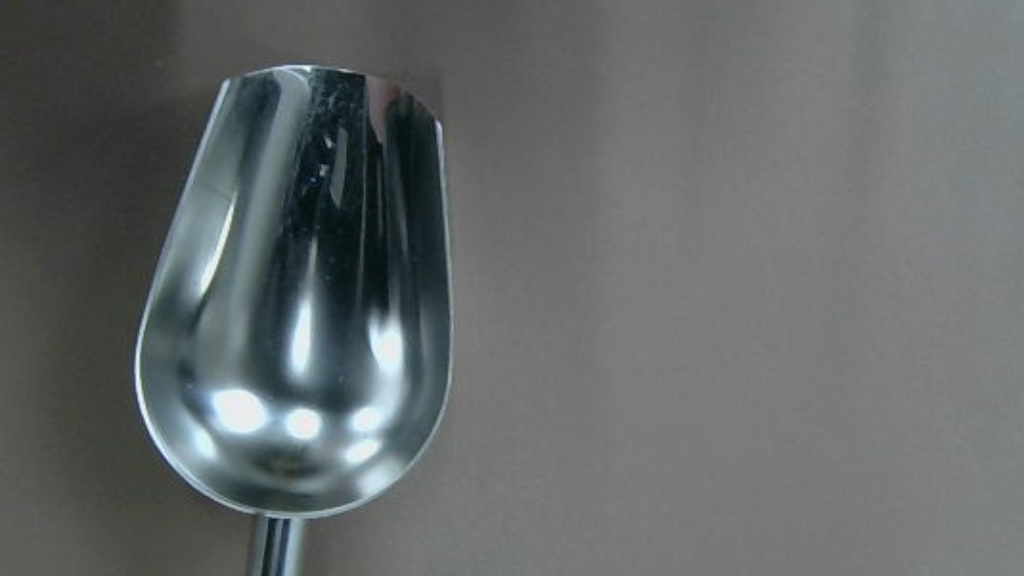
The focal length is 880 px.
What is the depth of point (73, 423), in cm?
31.7
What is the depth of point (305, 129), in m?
0.289
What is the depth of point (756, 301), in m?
0.339
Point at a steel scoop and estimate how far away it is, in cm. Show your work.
Location: (295, 349)
Opposite edges: (137, 389), (413, 458)
Span in the image = √((413 - 137)² + (458 - 389)²) = 284 px
Physical span ≈ 8.8 cm
Depth = focal length · physical span / span in the image = 880 · 8.8 / 284 = 27.3 cm
